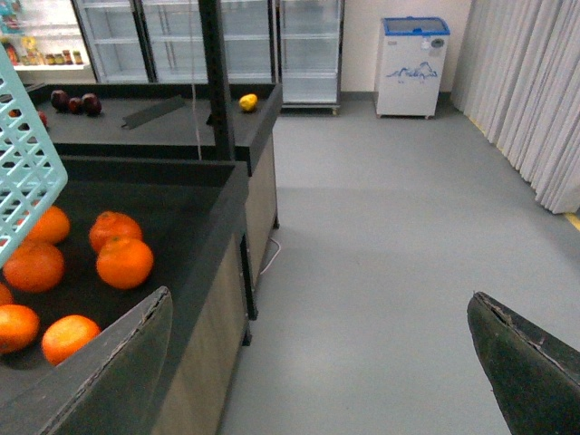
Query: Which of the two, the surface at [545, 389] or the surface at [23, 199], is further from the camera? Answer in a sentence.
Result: Seen from the camera, of the surface at [545, 389] and the surface at [23, 199] the further one is the surface at [23, 199].
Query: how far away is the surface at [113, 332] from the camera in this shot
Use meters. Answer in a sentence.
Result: The depth of the surface at [113, 332] is 0.078 meters.
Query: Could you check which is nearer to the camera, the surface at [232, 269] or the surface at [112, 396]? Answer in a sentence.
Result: The nearer to the camera, of the surface at [232, 269] and the surface at [112, 396], is the surface at [112, 396].
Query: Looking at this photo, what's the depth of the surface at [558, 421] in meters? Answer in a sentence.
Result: Seen from the camera, the surface at [558, 421] lies at a depth of 0.071 meters.
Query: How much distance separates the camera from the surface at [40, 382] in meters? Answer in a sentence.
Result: Measured from the camera, the surface at [40, 382] is 0.064 meters away.
